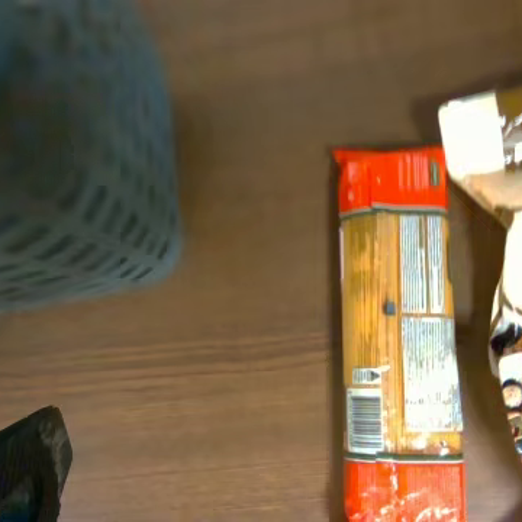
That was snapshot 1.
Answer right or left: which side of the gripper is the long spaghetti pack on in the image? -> right
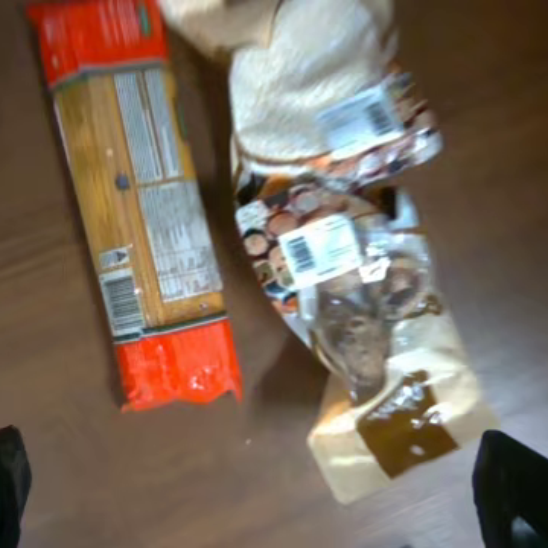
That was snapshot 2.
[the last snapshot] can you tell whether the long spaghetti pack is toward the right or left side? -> left
